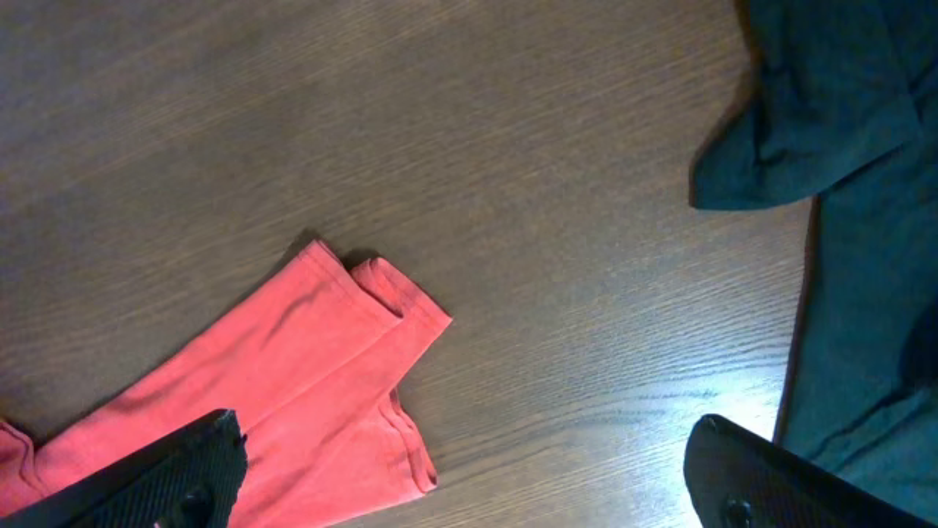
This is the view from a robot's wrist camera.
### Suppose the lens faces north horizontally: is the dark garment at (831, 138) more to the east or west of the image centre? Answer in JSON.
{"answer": "east"}

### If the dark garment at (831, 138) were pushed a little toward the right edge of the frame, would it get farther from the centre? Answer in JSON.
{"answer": "yes"}

